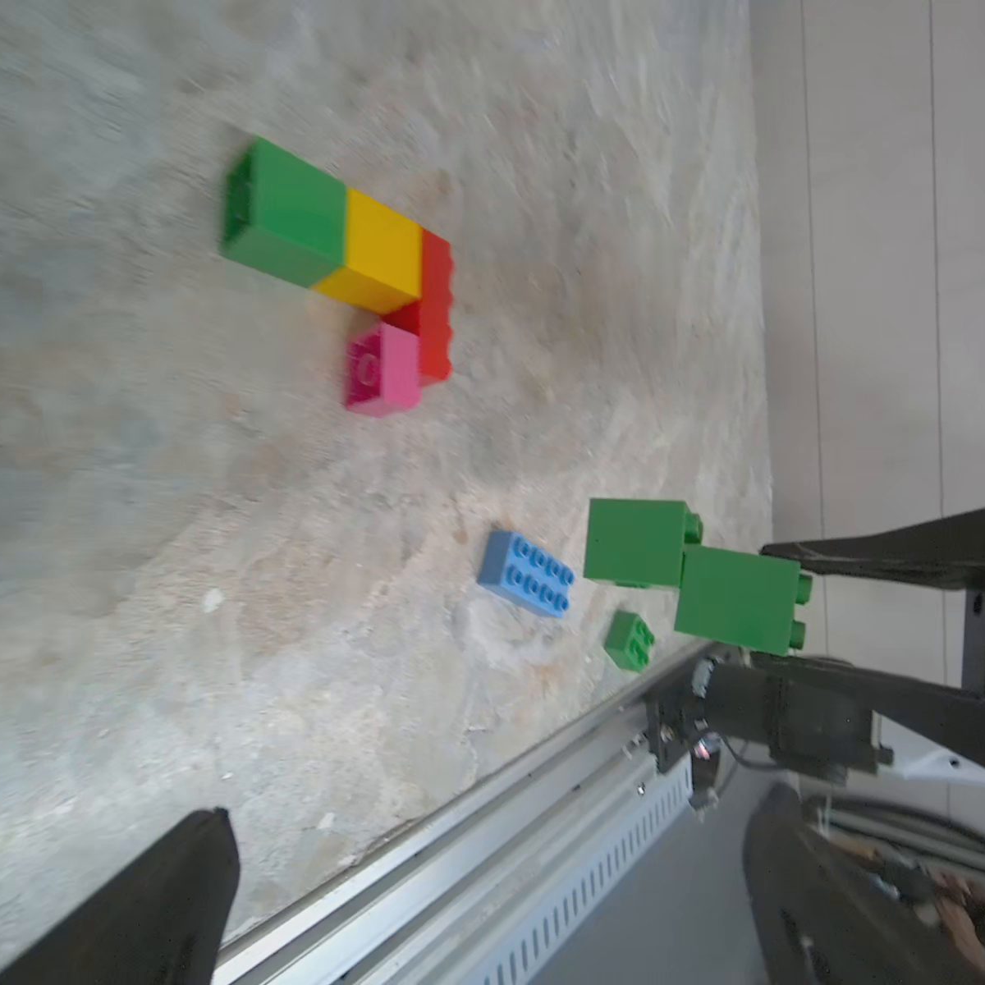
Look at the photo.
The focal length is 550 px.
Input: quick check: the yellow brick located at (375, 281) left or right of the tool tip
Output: Left
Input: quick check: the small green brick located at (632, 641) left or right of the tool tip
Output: Right
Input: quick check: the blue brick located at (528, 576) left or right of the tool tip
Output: Right
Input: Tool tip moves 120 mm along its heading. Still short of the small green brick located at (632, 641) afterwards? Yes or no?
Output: Yes
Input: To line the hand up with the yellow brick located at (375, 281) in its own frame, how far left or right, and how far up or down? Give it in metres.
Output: Left: 0.05 m; up: 0.07 m
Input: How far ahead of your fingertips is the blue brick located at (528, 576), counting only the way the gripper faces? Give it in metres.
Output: About 0.21 m
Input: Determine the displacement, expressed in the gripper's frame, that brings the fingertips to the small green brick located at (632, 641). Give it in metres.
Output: Right: 0.10 m; down: 0.17 m; forward: 0.26 m
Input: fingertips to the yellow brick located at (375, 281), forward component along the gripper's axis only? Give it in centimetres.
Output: About 19 cm
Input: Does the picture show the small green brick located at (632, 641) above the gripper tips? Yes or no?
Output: Yes
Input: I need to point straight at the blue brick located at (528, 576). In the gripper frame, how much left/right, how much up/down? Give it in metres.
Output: Right: 0.02 m; down: 0.08 m
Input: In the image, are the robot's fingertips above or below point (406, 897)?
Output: Above
